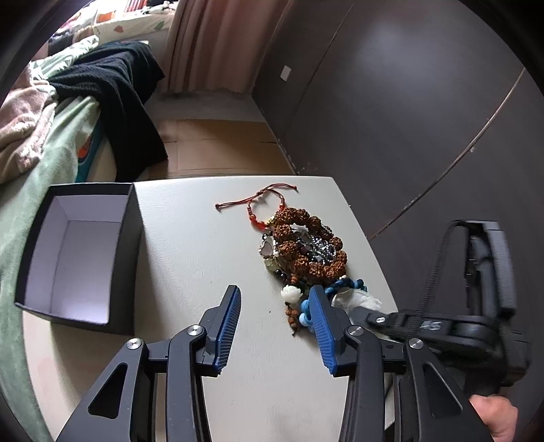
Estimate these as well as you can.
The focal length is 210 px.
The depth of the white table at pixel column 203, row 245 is 0.20 meters.
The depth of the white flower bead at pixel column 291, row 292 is 0.19 meters.
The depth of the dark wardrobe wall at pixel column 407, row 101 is 0.43 meters.
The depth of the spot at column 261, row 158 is 0.99 meters.
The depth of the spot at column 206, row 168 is 0.84 meters.
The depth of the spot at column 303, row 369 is 0.16 meters.
